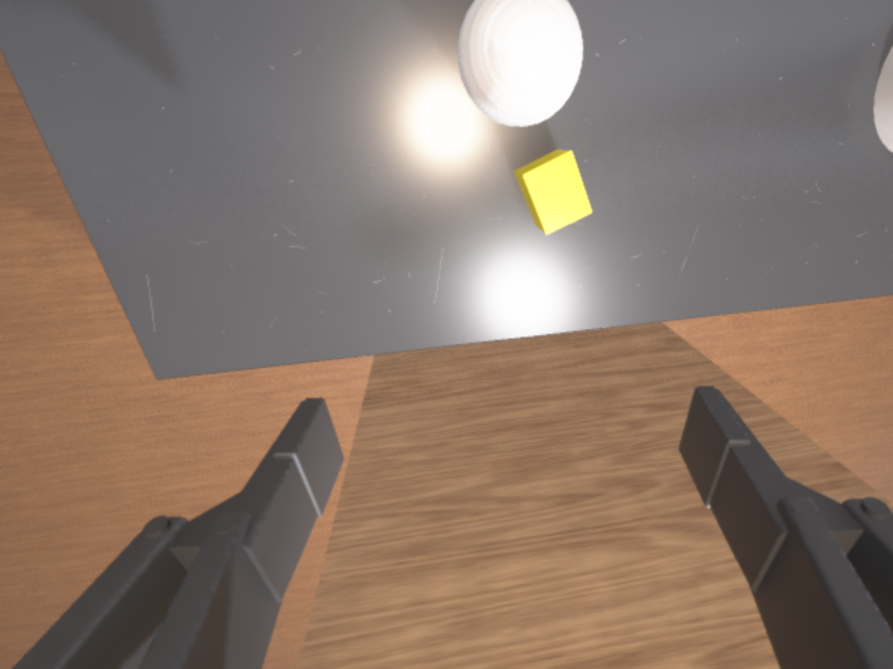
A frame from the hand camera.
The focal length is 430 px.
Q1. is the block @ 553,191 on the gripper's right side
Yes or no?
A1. yes

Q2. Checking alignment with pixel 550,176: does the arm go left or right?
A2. right

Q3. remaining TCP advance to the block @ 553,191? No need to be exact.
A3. around 13 cm

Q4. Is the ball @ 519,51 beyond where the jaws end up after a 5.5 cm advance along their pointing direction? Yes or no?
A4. yes

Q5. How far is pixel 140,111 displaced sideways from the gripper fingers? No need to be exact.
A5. left: 18 cm

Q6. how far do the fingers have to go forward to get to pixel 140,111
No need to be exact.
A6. around 14 cm

